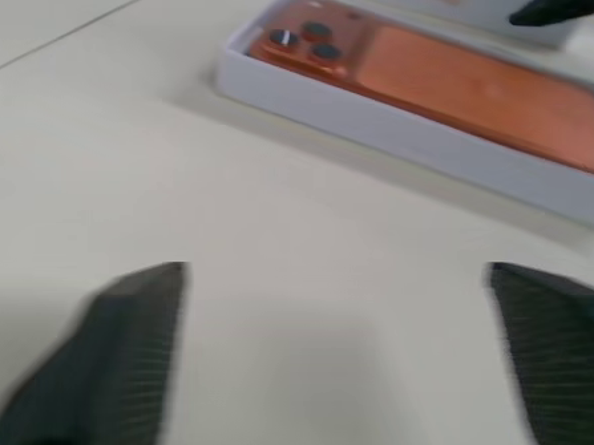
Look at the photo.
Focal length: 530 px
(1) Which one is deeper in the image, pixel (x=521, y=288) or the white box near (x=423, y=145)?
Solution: the white box near (x=423, y=145)
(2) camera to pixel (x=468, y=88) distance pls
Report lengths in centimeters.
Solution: 23.1 centimeters
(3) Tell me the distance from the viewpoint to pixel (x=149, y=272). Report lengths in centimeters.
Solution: 9.1 centimeters
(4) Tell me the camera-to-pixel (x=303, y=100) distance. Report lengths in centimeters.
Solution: 21.6 centimeters
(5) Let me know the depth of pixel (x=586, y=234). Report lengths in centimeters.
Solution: 20.6 centimeters
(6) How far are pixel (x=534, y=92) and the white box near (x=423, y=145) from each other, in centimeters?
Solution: 7.2 centimeters
